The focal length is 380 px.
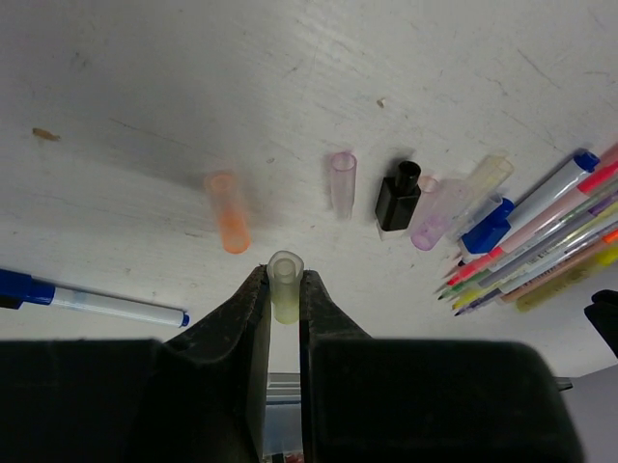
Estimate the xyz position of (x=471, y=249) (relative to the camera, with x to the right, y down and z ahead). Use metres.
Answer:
(0.089, 0.007, 0.197)

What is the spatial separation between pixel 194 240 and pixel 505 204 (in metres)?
0.145

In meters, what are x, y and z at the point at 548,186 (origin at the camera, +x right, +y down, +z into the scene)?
(0.115, -0.023, 0.174)

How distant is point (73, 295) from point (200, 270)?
0.061 metres

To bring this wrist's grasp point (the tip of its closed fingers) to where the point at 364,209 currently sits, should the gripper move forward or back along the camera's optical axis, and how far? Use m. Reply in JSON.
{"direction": "forward", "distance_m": 0.023}

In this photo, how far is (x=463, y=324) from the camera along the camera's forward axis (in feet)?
1.087

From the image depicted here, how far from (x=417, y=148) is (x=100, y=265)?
14.7 centimetres

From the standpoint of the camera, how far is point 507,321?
1.139 ft

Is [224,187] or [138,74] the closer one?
[138,74]

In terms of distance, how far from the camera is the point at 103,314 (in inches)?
8.29

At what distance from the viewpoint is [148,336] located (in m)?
0.240

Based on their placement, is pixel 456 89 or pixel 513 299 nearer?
pixel 456 89

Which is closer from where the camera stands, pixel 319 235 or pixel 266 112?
pixel 266 112

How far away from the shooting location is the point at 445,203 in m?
0.171

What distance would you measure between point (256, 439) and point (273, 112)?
0.095m

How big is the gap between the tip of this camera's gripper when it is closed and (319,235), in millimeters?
40

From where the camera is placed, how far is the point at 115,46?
0.319 feet

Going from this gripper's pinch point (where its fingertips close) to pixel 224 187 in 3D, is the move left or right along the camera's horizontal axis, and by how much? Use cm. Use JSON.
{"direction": "left", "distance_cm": 2.4}

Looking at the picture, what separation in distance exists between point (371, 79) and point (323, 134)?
24mm

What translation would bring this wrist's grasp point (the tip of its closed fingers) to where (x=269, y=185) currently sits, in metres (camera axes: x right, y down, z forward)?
(-0.007, -0.036, 0.000)

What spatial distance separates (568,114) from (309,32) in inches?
4.30

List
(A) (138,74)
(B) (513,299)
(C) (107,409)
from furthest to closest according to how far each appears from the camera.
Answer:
(B) (513,299) > (A) (138,74) > (C) (107,409)

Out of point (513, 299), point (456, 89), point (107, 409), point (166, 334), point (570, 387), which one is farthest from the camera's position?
point (570, 387)

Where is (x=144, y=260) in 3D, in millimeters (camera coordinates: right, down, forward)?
(-73, 12, 175)

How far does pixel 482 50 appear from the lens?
0.381 ft

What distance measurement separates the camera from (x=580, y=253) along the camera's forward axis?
23.2 centimetres

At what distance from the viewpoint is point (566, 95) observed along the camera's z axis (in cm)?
13.6
